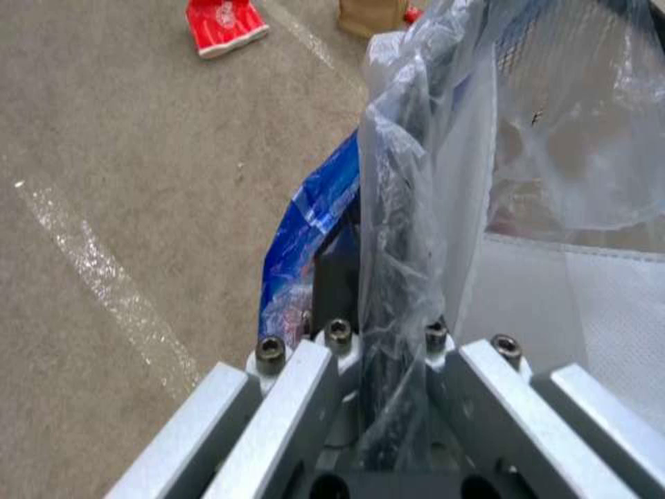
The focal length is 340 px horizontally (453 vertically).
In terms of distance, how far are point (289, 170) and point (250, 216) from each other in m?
0.10

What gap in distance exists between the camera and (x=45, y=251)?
1.503 ft

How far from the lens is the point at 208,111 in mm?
616

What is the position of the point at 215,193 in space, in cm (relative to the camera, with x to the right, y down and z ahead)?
(-18.8, -6.6, 55.1)

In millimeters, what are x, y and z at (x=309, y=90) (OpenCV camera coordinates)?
(-46, -238, 691)

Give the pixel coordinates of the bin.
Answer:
(527, 160)

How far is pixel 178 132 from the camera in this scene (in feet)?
1.92

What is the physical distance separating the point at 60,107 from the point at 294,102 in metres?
0.39

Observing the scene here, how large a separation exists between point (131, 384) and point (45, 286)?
0.16 meters

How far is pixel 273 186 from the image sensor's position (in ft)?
1.90

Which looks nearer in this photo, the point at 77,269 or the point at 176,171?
the point at 77,269

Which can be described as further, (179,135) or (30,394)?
(179,135)

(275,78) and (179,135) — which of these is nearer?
(179,135)

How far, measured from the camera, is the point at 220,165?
574 mm

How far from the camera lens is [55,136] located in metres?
0.53

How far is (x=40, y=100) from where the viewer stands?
0.55m

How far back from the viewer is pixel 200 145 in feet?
1.91

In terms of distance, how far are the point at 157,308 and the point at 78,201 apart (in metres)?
0.18
